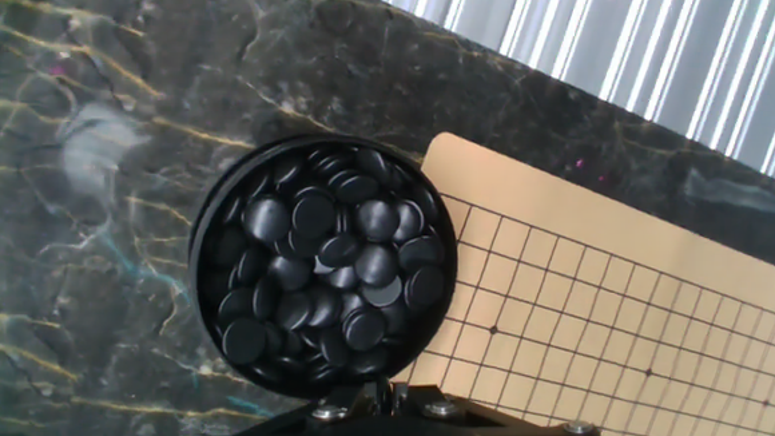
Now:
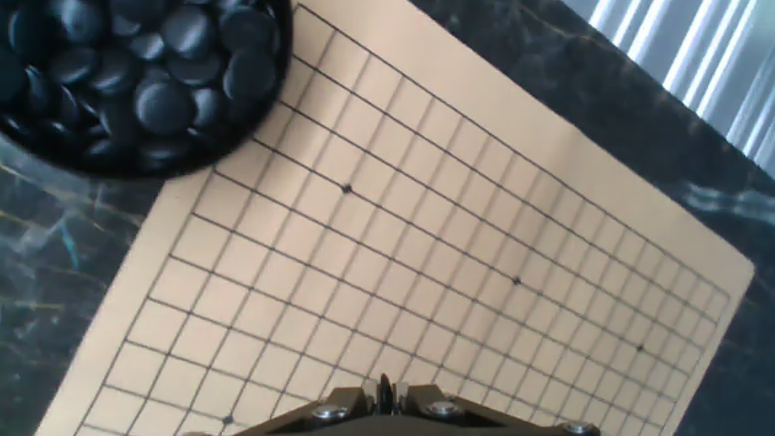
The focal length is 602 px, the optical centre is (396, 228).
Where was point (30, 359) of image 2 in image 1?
out of view
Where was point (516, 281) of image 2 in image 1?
[648, 372]
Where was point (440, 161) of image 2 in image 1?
[570, 288]
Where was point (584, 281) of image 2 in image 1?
[709, 358]
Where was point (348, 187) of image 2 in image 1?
[494, 329]
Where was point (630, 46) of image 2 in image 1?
[728, 144]
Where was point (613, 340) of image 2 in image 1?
[741, 402]
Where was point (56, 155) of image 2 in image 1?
[294, 387]
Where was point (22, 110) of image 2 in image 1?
[266, 358]
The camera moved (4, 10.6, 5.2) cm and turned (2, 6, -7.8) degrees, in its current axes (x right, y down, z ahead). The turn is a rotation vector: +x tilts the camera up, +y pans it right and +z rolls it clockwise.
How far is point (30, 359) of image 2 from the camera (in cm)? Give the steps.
Match in image 1: out of view, so can't triangulate
Estimated depth ≈ 28.8 cm
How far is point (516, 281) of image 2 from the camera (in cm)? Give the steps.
Match in image 1: (648, 372)
Lens distortion: small
With the camera's turn undone = (648, 372) rotated by (-2, -6, 7.8) degrees = (557, 417)
Parallax in y = 417 − 281 = 136 px
Pixels from centre = 417 − 228 = 189 px
Depth = (focal length × move down − pixels from centre × move ahead) / parallax = (602 × 10.6 − 189 × 5.2) / 136 = (6381.2 − 982.8) / 136 = 5398.4 / 136 = 39.7 cm
